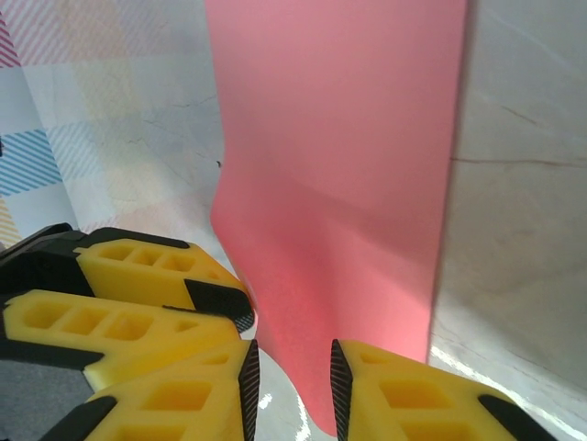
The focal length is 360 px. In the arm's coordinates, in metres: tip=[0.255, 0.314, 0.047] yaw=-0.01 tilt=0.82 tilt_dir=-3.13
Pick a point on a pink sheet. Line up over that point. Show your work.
Pink sheet: pixel (337, 89)
Going straight down, the gripper lands at: (381, 292)
Offset right in the image ≈ -0.021 m
Offset up in the image ≈ 0.061 m
Image right, in the arm's axes = (cos(yaw), sin(yaw)) = (cos(-0.01), sin(-0.01)) = (1.000, -0.010)
Image up, in the arm's axes = (-sin(yaw), cos(yaw)) = (0.010, 1.000)
Move = offset right × image right + offset up × image up = -0.021 × (1.000, -0.010) + 0.061 × (0.010, 1.000) = (-0.020, 0.061) m
Goal = tip + move = (0.255, 0.314) + (-0.020, 0.061) = (0.235, 0.375) m
Length of the move = √((-0.020)² + 0.061²) = 0.064 m
Lined up already (within 0.02 m)? 0.064 ≥ 0.02, so no
